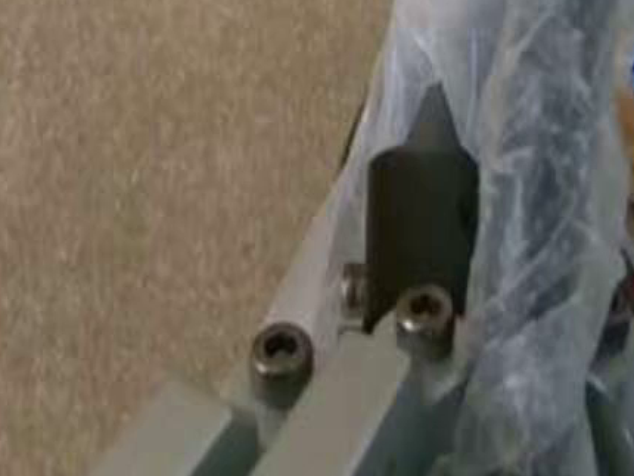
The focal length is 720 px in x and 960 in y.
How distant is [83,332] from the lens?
42.4cm

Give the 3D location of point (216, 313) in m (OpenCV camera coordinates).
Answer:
(-0.058, 0.032, 0.437)

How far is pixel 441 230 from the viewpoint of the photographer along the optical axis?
11.6cm

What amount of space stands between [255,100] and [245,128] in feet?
0.051

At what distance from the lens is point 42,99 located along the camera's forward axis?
0.442 metres

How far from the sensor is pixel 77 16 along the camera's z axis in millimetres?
453

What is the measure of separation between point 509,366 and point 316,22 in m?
0.400

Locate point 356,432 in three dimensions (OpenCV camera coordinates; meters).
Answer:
(0.005, 0.016, 0.084)

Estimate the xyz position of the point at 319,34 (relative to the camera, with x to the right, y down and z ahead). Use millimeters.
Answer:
(2, -103, 475)

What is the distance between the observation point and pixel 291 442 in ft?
0.272

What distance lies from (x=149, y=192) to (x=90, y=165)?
36mm

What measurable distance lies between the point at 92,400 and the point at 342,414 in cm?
36.0

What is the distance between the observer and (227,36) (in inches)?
18.31

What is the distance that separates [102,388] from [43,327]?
0.041m

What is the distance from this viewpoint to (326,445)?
0.270 feet

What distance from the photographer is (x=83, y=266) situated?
1.410 ft

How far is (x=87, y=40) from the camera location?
1.480 feet
